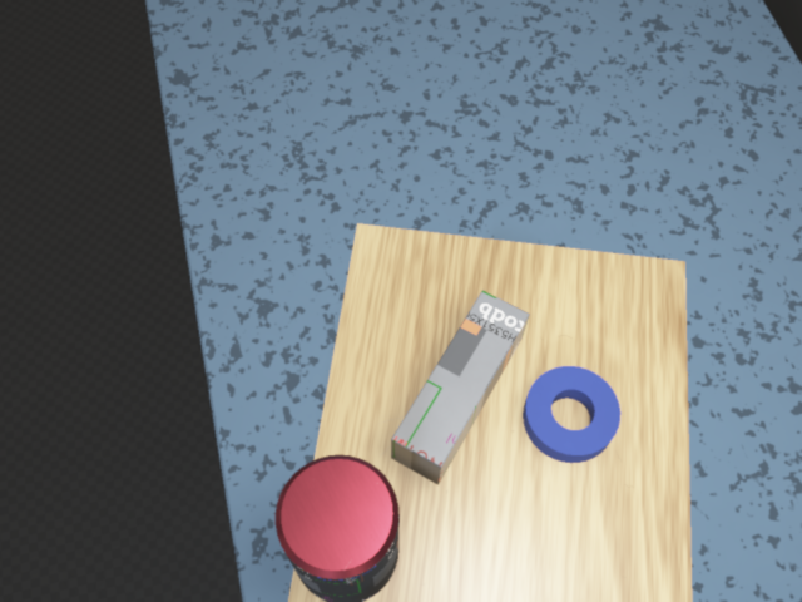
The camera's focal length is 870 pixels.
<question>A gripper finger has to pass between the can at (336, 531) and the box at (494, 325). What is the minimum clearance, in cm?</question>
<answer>~3.6 centimeters</answer>
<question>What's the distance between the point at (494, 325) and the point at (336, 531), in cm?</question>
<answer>~20.7 centimeters</answer>
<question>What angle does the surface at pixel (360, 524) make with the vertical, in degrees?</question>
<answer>~90°</answer>
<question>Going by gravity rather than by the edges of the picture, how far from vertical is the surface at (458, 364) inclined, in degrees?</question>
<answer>~90°</answer>
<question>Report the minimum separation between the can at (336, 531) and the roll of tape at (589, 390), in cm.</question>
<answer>~12.1 centimeters</answer>
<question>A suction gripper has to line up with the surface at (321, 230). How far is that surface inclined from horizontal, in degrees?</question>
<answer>~0°</answer>
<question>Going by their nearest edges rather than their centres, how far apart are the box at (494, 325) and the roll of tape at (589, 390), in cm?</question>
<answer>~2.5 centimeters</answer>
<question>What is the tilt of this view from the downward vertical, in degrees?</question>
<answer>~27°</answer>
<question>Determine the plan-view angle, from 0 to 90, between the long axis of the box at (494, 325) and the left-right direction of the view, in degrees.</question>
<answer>~60°</answer>
